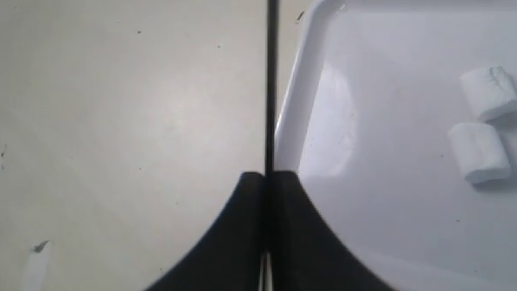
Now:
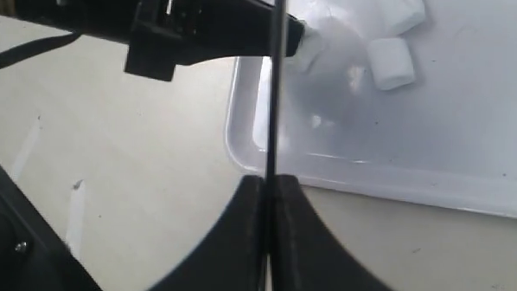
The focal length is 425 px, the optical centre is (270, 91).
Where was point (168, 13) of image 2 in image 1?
moved
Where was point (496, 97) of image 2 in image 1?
out of view
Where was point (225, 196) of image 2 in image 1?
hidden
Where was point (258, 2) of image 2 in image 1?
moved
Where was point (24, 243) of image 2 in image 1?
out of view
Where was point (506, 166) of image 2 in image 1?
out of view
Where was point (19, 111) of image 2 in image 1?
out of view
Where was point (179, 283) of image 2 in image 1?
on the gripper
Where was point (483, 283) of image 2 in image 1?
out of view
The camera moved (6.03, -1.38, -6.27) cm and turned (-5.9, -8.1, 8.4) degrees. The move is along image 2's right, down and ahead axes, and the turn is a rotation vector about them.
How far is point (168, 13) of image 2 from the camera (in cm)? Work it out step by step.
In image 1: it moved, so can't triangulate
Depth by eye ≈ 19.3 cm
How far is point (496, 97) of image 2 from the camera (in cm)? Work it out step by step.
In image 1: out of view, so can't triangulate
Depth by eye ≈ 23.3 cm
